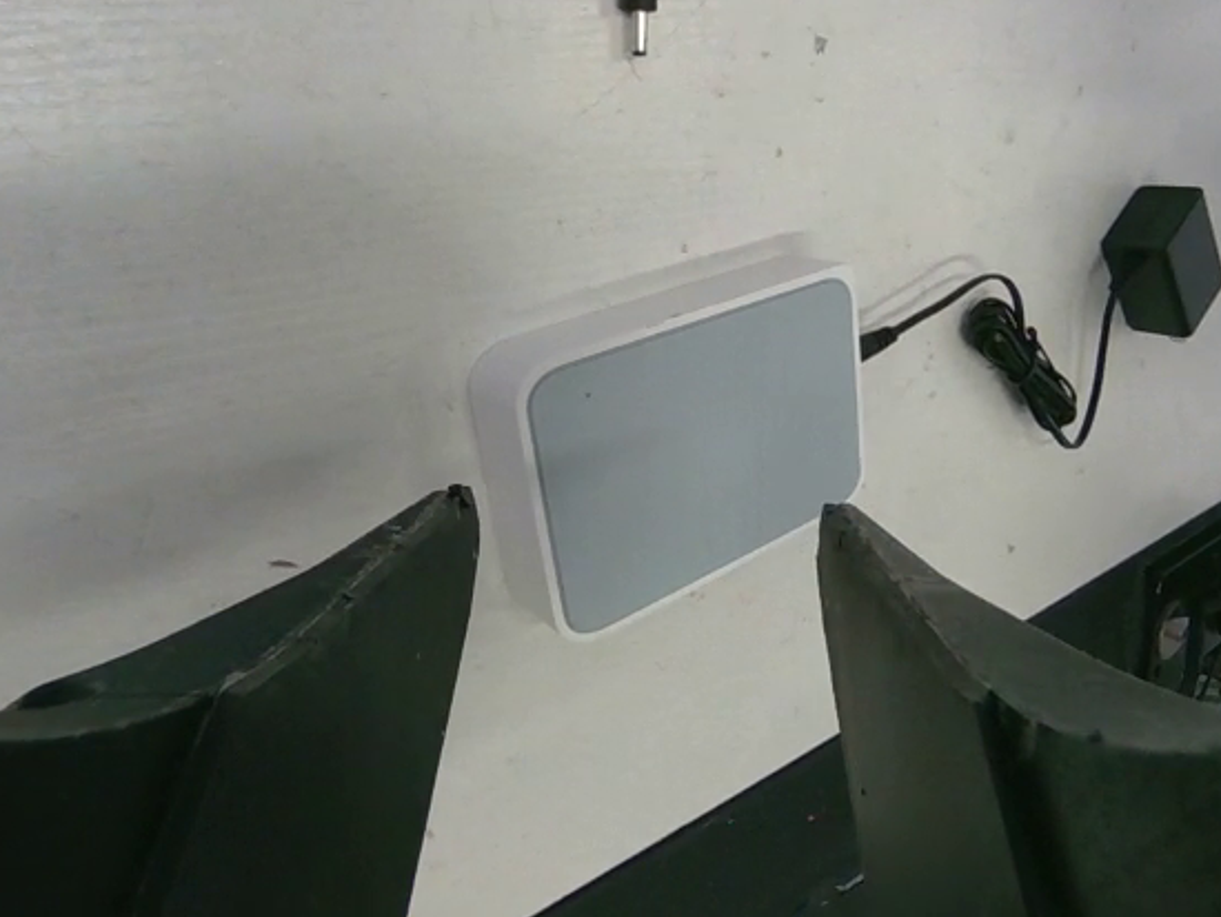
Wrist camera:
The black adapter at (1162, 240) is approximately 43 mm in width.
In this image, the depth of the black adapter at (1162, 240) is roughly 350 mm.
